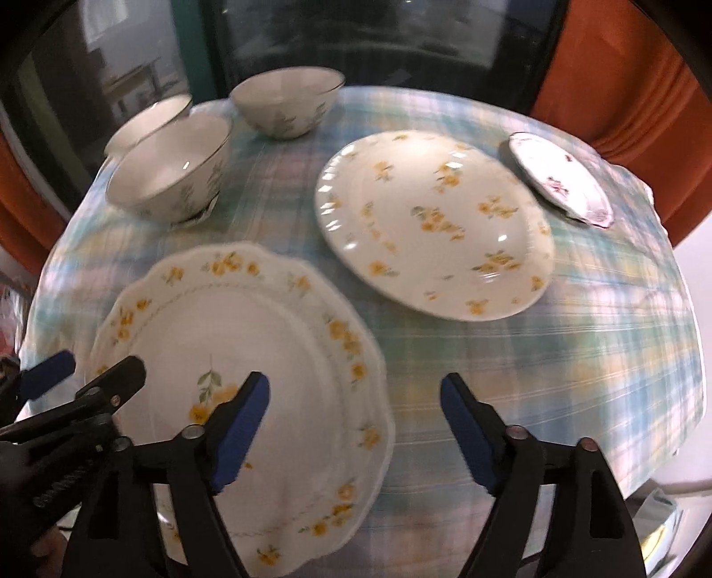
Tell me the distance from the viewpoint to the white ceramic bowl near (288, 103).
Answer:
~199 mm
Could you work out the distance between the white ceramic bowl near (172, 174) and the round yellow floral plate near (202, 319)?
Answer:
~160 mm
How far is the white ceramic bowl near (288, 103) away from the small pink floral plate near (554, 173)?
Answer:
~356 mm
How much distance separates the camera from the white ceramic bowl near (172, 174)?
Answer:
~207 mm
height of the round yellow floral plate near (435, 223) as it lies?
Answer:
~34 mm
